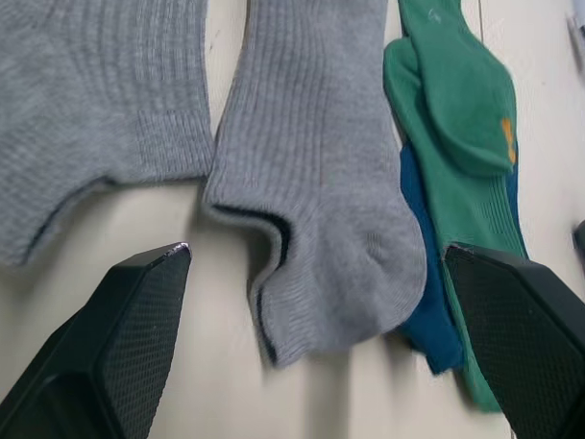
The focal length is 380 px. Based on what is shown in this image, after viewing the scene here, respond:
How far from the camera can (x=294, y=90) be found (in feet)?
0.473

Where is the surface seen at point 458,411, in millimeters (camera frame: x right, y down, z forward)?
(88, 101, 198)

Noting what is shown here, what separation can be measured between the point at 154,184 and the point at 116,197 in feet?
0.035

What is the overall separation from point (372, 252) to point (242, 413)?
7.5 centimetres

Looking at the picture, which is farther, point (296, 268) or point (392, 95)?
point (392, 95)

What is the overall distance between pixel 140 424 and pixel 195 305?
0.041 m

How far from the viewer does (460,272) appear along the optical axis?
0.097 meters

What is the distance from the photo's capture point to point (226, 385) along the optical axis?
0.109m

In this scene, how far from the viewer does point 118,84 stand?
0.319ft

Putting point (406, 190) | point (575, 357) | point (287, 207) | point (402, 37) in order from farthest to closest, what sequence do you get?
point (402, 37), point (406, 190), point (287, 207), point (575, 357)

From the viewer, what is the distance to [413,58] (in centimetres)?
22.3

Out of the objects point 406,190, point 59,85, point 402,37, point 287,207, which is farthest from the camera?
point 402,37

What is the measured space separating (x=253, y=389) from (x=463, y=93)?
0.667ft

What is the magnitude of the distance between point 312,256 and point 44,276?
0.083 m

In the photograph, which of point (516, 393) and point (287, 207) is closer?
point (516, 393)

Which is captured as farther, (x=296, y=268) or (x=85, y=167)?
(x=296, y=268)

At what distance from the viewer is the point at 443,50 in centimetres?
23.2

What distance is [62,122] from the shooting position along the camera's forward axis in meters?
0.086

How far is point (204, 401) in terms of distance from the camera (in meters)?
0.104

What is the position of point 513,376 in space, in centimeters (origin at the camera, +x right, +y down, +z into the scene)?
(4.3, 3.0, 7.3)

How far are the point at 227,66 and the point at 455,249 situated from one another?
0.093 m

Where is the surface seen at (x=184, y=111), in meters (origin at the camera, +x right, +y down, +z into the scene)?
(-0.032, -0.032, 0.110)

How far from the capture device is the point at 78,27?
92 millimetres
